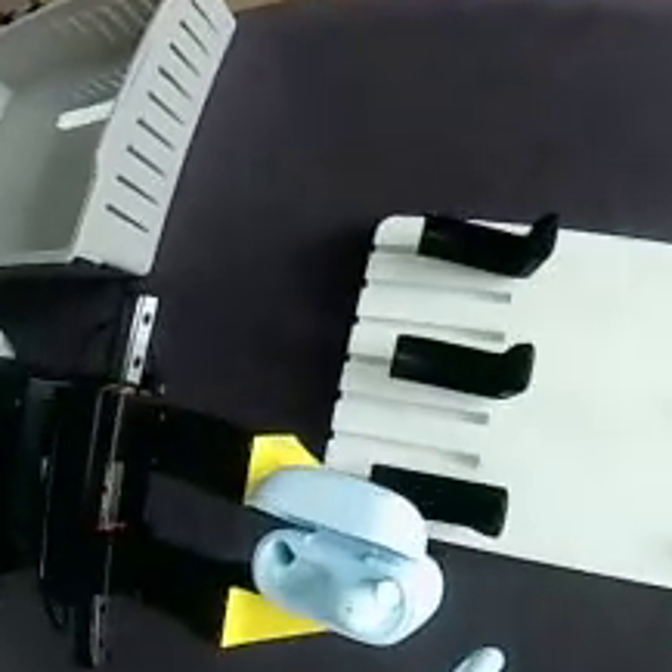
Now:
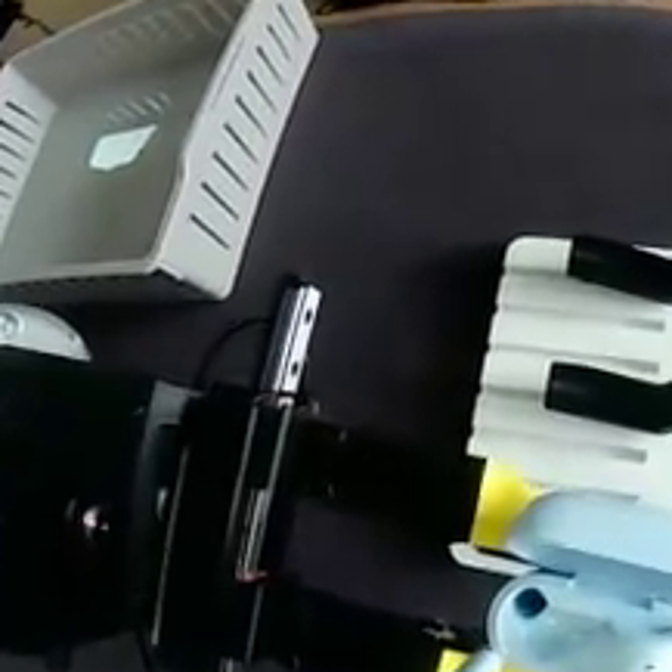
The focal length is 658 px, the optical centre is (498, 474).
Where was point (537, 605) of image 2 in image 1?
[289, 555]
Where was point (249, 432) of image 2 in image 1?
[96, 415]
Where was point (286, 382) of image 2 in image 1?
[129, 373]
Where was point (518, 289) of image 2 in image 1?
[385, 264]
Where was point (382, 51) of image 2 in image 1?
[299, 33]
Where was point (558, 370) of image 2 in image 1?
[404, 341]
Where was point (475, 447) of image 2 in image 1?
[336, 411]
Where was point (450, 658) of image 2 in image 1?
[238, 594]
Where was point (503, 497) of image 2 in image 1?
[263, 466]
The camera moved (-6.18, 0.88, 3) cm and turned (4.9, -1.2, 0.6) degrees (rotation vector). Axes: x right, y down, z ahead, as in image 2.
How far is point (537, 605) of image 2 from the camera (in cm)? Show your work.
Match in image 1: (289, 555)
Lens distortion: too large to triangulate
Depth by eye ≈ 14.3 cm
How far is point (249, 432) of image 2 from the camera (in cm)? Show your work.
Match in image 1: (96, 415)
Lens distortion: too large to triangulate
Depth by eye ≈ 15.4 cm
